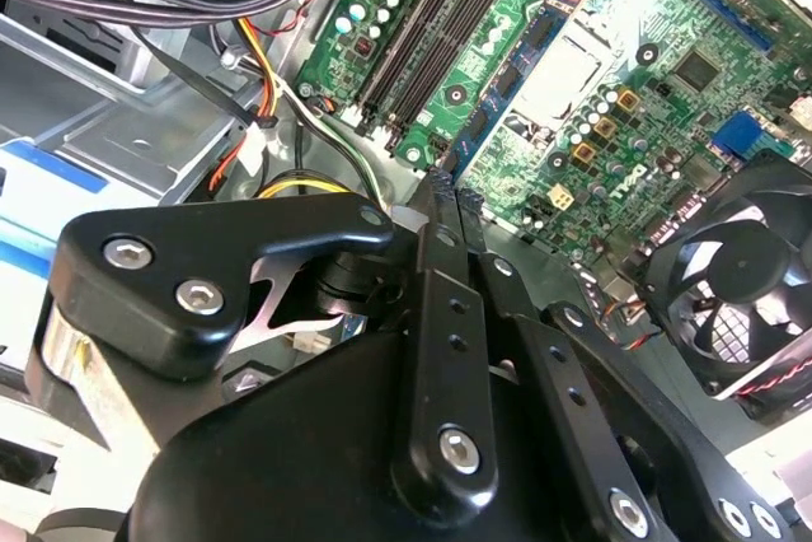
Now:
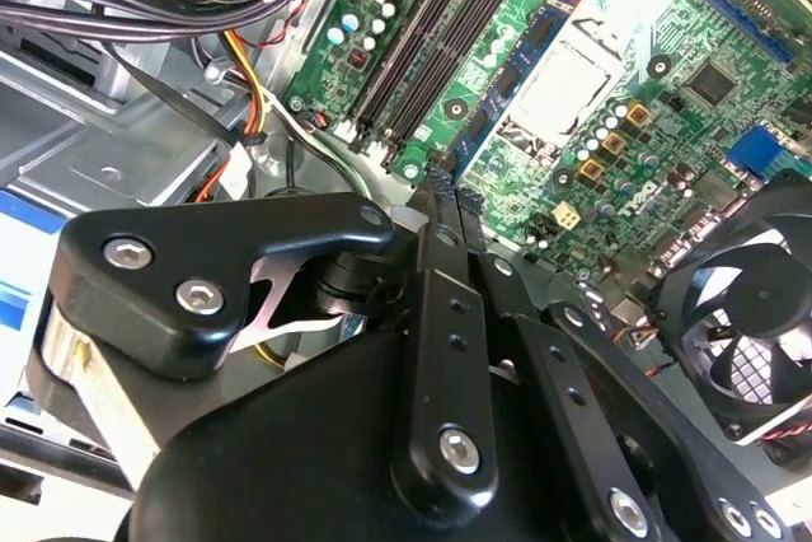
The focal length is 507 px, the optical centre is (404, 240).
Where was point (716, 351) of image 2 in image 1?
[700, 322]
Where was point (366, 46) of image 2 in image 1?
[372, 34]
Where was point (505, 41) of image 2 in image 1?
[502, 30]
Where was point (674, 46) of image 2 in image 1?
[660, 35]
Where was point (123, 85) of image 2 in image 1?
[142, 72]
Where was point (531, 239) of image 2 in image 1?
[528, 220]
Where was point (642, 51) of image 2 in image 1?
[630, 40]
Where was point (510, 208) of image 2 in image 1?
[507, 190]
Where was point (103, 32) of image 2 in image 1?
[131, 17]
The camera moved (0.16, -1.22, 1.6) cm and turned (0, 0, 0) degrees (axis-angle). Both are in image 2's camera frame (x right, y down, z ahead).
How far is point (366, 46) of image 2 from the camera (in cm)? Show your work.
Match in image 1: (372, 34)
Lens distortion: small
Without the rotation = (372, 34) rotated by (0, 0, 0) degrees = (372, 34)
Parallax in y = 34 - 46 = -12 px
Pixels from centre = 34 - 240 = -206 px
Depth = (focal length × move down - pixels from centre × move ahead) / parallax = (507 × (-1.22) - (-206) × 1.6) / (-12) = (-618.54 - (-329.6)) / (-12) = -288.94 / (-12) = 24.1 cm
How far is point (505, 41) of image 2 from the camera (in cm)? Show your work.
Match in image 1: (502, 30)
Lens distortion: small
Without the rotation = (502, 30) rotated by (0, 0, 0) degrees = (502, 30)
Parallax in y = 30 - 41 = -11 px
Pixels from centre = 30 - 240 = -210 px
Depth = (focal length × move down - pixels from centre × move ahead) / parallax = (507 × (-1.22) - (-210) × 1.6) / (-11) = (-618.54 - (-336)) / (-11) = -282.54 / (-11) = 25.7 cm
